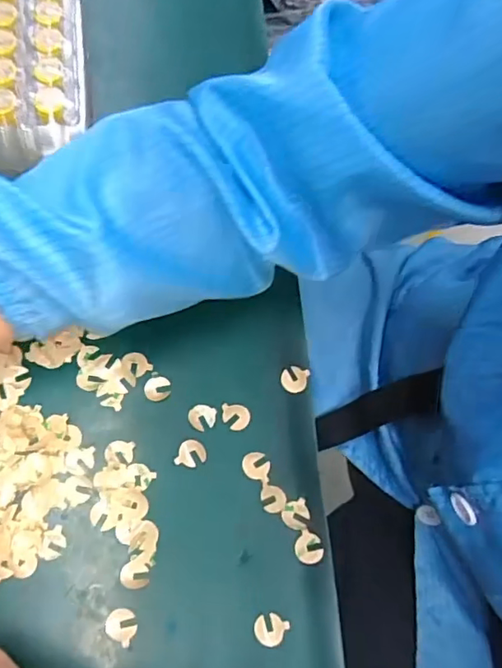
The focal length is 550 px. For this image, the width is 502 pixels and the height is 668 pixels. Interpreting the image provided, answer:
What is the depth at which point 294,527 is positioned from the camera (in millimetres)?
345

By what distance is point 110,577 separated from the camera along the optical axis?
31.1 cm

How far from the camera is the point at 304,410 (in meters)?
0.379

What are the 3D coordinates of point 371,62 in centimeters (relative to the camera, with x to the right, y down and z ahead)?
(4.6, -11.2, 25.9)

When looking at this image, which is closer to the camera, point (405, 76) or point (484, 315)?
point (405, 76)

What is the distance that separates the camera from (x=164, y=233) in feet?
0.958

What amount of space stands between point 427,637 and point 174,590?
249 mm

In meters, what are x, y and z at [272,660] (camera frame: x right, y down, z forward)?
(0.010, 0.193, 0.312)

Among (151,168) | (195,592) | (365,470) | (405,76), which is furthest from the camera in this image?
(365,470)

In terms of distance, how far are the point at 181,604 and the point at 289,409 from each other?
0.467 feet

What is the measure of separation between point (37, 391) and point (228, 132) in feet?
0.641

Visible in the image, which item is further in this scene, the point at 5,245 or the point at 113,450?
the point at 113,450

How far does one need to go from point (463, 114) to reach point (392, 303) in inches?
12.31

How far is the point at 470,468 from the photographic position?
0.324 m

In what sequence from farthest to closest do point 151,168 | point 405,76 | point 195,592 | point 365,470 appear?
1. point 365,470
2. point 195,592
3. point 151,168
4. point 405,76

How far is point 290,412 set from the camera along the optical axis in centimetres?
37.5

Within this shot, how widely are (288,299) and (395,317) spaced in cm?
18.4

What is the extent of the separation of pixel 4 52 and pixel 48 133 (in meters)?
0.067

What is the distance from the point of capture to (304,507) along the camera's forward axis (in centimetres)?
35.2

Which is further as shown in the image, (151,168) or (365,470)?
(365,470)

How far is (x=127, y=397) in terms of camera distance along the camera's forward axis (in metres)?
0.355

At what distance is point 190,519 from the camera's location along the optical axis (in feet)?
1.101

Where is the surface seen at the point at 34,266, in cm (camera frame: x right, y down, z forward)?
(-10.8, -3.2, 26.0)
